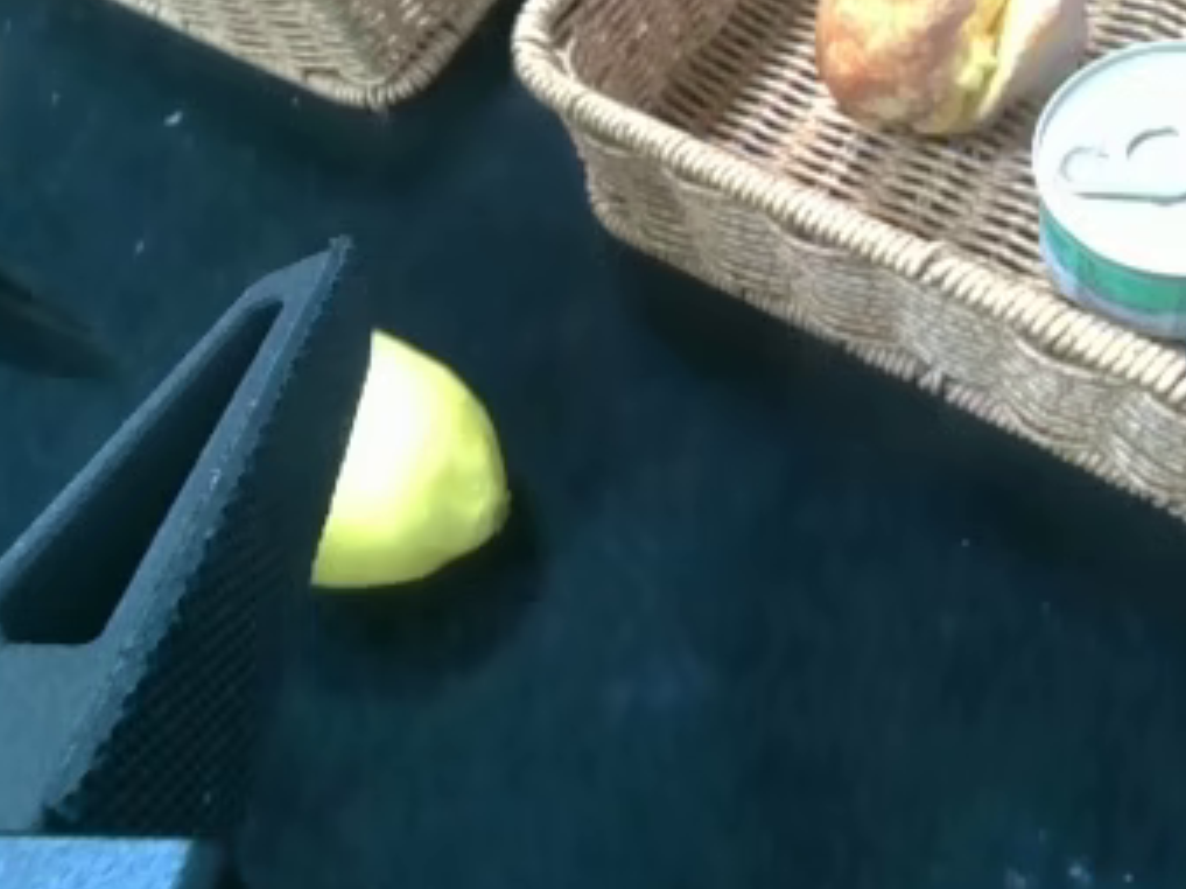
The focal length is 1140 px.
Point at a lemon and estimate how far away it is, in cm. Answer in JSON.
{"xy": [418, 498], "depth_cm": 27.2}
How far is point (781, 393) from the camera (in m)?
0.31
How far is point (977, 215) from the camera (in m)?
0.32
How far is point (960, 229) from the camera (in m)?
0.32
